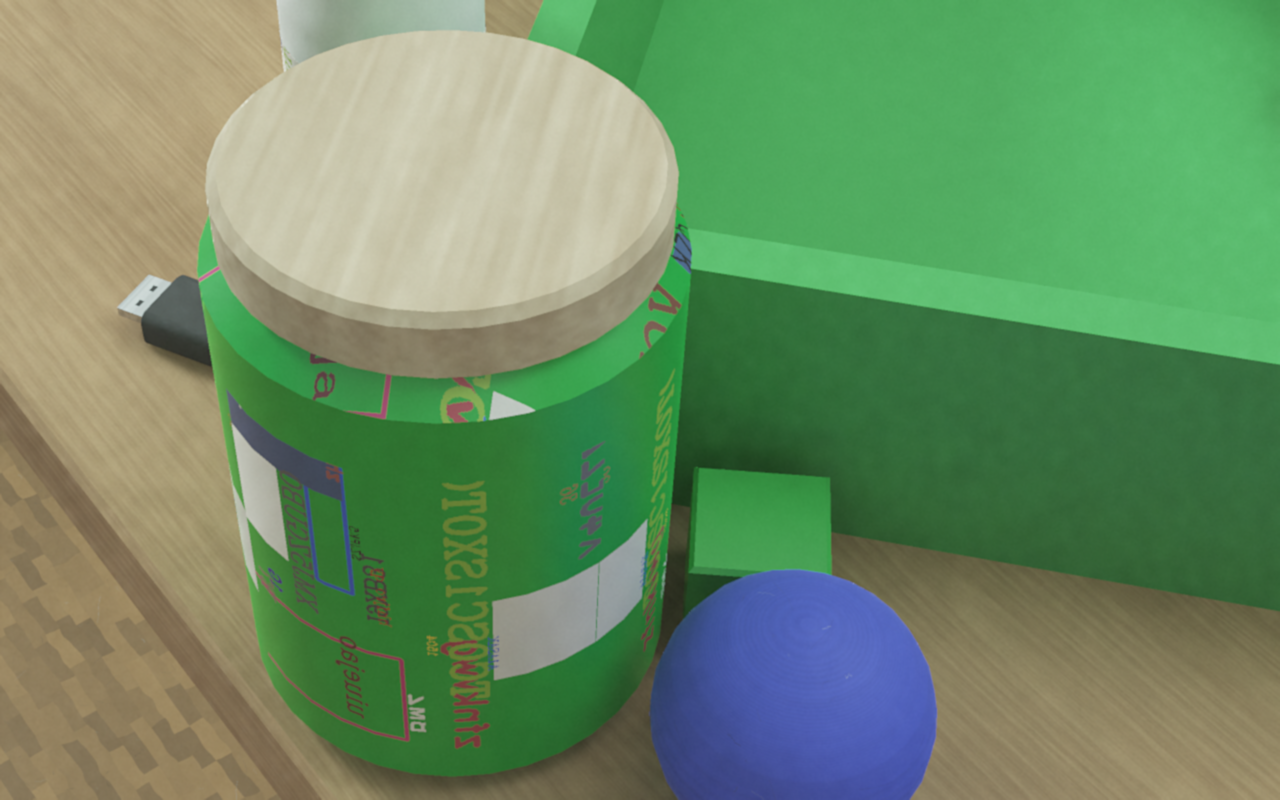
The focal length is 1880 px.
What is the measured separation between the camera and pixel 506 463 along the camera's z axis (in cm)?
32.0

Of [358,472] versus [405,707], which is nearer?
[358,472]

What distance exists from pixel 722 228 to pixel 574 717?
0.176 meters

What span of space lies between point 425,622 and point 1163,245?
265mm

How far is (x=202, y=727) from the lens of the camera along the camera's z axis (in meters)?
1.168

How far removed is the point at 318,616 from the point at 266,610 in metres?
0.023

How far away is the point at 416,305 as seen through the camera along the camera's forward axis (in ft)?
0.987

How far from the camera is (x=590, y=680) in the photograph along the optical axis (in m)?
0.379

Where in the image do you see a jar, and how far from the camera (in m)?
(449, 390), 0.311 m

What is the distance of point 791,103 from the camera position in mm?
557

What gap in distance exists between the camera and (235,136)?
0.329 meters

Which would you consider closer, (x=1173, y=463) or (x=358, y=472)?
(x=358, y=472)

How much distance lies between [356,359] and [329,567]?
0.054 meters

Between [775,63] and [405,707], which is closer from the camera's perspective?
[405,707]

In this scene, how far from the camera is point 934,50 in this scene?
1.903 feet

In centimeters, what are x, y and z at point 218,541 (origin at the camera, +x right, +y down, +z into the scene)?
(-9.7, 3.3, 43.4)

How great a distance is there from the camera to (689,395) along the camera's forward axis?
421 millimetres

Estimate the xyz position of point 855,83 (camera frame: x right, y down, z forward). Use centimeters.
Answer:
(6.5, -9.6, 56.6)
